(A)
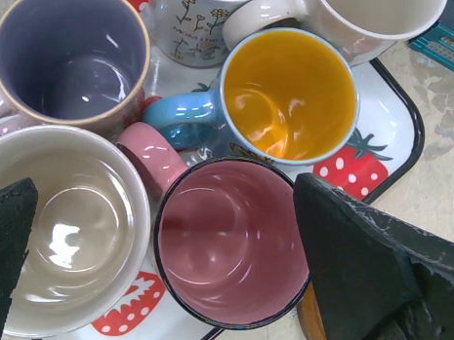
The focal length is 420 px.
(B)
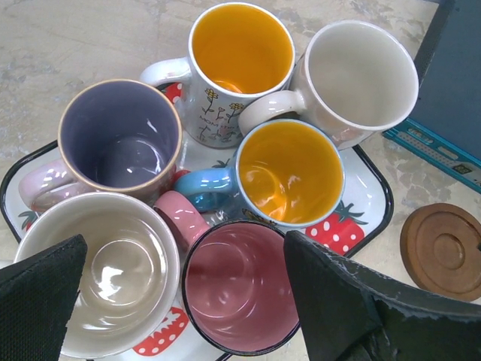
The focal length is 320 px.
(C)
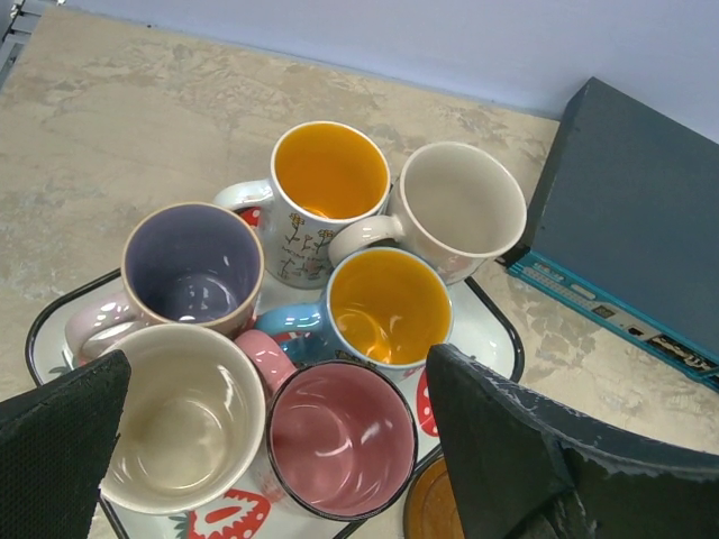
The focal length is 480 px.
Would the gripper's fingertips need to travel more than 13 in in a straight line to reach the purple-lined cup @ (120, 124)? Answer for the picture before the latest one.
no
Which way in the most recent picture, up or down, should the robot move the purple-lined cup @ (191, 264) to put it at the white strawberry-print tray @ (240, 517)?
down
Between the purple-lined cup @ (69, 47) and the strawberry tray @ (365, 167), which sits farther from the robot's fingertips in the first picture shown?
strawberry tray
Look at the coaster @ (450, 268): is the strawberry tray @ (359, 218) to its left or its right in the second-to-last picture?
left
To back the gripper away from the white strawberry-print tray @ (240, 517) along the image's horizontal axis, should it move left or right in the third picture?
right
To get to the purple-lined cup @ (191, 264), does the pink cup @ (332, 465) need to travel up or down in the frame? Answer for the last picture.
up
